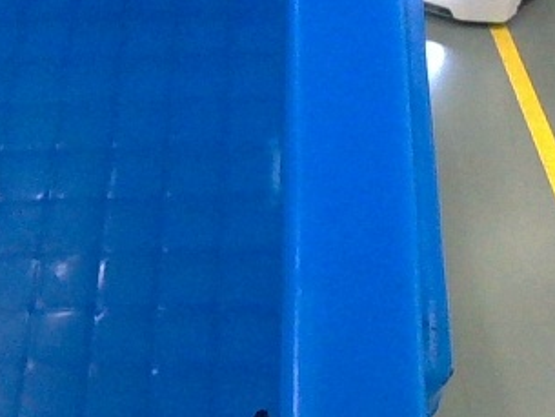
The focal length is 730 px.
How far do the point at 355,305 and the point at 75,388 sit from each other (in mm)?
179

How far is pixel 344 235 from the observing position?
8.5cm

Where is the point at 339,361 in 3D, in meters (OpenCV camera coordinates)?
(0.007, 0.017, 0.079)

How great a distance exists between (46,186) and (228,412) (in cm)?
11.1

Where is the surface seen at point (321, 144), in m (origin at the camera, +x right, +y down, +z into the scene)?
(0.005, -0.008, 0.090)

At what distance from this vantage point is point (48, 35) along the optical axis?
0.299m

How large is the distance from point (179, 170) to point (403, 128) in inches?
7.26

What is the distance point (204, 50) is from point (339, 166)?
0.697 feet

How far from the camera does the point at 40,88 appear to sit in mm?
289

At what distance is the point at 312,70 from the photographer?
95mm

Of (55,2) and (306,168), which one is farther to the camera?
(55,2)

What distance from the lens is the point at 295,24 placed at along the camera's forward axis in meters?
0.098

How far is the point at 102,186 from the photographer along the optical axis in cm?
27.0

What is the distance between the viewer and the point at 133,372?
0.776ft

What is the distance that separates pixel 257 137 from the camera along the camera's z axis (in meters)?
0.271

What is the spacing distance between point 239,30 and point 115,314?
0.123 metres

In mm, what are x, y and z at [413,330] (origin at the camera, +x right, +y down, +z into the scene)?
(15, 14, 81)

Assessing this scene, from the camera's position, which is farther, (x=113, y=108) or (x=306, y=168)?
(x=113, y=108)

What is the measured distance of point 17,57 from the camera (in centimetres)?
29.6

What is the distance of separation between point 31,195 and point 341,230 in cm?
21.1
